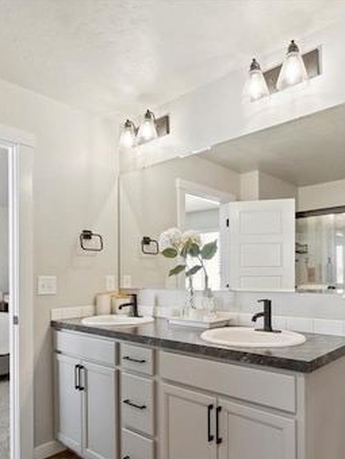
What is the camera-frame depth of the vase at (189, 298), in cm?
225.4
